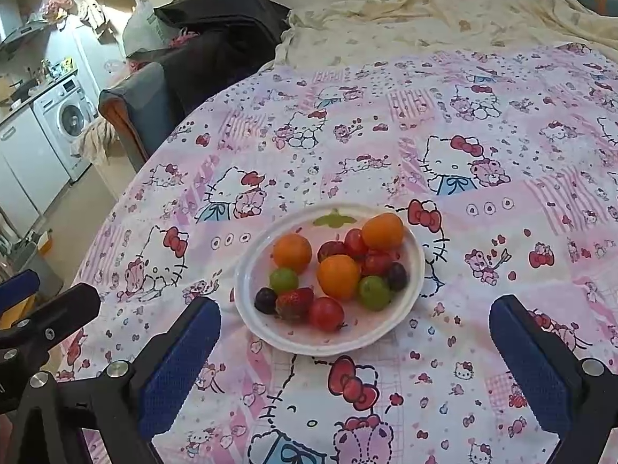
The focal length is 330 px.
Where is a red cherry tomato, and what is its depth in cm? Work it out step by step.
Pixel: (324, 313)
Edges: (310, 306), (343, 322)
Apparent size = √((343 - 310)² + (322 - 306)²) = 37 px
Actual size ≈ 3.4 cm
Distance from the camera = focal length · actual size / apparent size = 330 · 3.4 / 37 = 30.3 cm
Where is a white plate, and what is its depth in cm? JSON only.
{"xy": [366, 326], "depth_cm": 29.5}
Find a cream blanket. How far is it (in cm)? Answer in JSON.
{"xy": [485, 7], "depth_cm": 112.1}
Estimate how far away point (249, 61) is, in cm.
111.8
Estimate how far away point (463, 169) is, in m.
0.424
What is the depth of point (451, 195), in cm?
39.1
